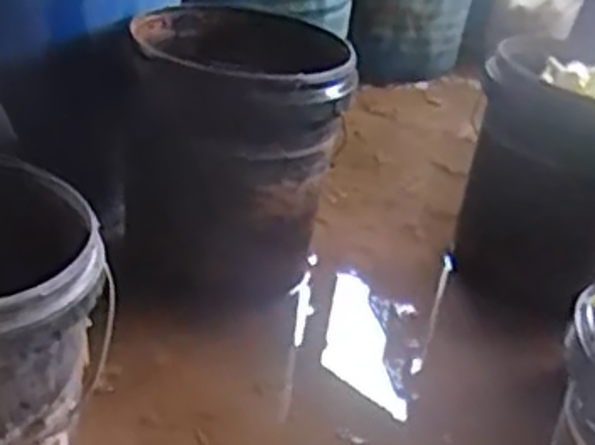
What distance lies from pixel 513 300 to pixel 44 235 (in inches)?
38.09

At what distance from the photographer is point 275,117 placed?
58.37 inches

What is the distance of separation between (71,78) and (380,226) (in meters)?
0.85

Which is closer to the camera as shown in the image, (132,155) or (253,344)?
(132,155)

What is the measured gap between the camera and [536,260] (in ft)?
5.88

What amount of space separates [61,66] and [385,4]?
1.43 meters

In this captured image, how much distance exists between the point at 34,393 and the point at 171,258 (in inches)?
23.33

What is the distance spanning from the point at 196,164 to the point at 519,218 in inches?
25.07

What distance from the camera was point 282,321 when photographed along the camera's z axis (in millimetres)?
1775

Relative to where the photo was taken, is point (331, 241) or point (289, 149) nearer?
point (289, 149)

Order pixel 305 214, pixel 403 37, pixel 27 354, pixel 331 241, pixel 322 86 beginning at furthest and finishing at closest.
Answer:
pixel 403 37 > pixel 331 241 > pixel 305 214 > pixel 322 86 > pixel 27 354

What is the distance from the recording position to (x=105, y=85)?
1.55 metres

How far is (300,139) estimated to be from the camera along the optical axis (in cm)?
148.9

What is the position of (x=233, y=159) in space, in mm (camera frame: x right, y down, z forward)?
(-99, -98, 1515)

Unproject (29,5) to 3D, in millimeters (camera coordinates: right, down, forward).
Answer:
(-441, -356, 1592)

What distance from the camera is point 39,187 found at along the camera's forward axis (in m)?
1.17

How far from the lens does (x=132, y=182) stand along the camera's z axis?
1.55m

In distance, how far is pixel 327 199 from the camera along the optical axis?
2.11m

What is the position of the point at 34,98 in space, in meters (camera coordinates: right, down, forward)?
(-0.433, -0.204, 1.602)

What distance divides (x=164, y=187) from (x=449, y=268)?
687 millimetres

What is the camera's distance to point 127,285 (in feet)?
5.19

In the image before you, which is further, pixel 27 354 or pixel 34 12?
pixel 34 12

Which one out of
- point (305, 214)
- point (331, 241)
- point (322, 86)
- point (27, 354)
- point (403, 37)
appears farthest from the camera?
point (403, 37)
